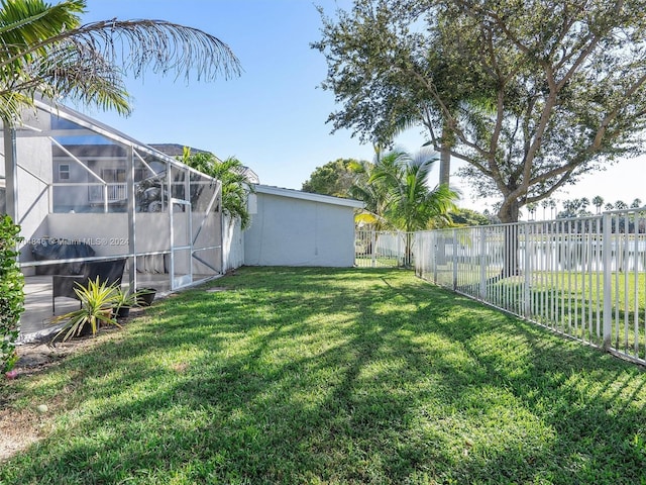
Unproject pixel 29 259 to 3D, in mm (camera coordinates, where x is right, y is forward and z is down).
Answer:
(-5137, 6027, 292)

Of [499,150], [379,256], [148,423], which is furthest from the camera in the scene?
[379,256]

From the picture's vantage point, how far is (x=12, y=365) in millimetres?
3061

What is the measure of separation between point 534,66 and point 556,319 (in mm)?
8280

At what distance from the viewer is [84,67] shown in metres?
3.71

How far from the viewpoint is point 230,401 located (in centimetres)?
297

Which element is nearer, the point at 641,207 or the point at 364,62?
the point at 641,207

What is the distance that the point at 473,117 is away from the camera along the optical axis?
1299cm

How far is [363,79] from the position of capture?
1116cm

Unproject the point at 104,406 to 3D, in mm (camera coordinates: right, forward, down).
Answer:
(-1827, 2877, 1372)

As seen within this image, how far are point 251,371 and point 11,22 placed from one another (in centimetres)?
408

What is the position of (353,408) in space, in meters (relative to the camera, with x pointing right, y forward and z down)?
(0.25, 2.83, 1.37)

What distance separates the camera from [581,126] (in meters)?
11.3

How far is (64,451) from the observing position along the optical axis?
7.55 ft

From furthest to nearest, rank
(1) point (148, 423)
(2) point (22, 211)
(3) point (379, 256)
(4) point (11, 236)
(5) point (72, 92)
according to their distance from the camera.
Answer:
(3) point (379, 256) > (2) point (22, 211) > (5) point (72, 92) > (4) point (11, 236) > (1) point (148, 423)

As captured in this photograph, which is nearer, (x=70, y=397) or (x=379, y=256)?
(x=70, y=397)

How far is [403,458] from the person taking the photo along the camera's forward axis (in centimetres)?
222

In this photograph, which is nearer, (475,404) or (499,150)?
(475,404)

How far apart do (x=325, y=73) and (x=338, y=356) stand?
10.5 metres

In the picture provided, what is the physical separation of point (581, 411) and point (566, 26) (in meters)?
9.43

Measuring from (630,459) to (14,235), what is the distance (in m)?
5.21

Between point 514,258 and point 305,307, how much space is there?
391 centimetres

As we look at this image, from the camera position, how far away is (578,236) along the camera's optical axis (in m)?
4.57
